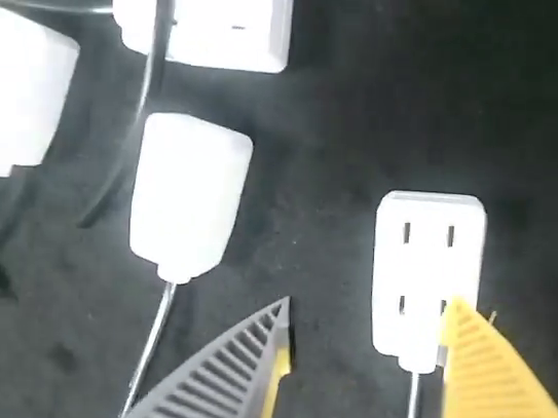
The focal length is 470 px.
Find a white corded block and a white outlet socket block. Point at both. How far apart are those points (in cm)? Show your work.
White corded block: at (192, 168), depth ≈ 14.8 cm
White outlet socket block: at (430, 235), depth ≈ 13.0 cm
Offset in the image plane ≈ 7.4 cm
Depth offset = 14.8 - 13.0 = 1.8 cm
Straight-line distance = √(offset in the image plane² + depth offset²) = √(7.4² + 1.8²) = 7.6 cm
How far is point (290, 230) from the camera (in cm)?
16.4
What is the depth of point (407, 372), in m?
0.162
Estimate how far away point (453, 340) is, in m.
0.108
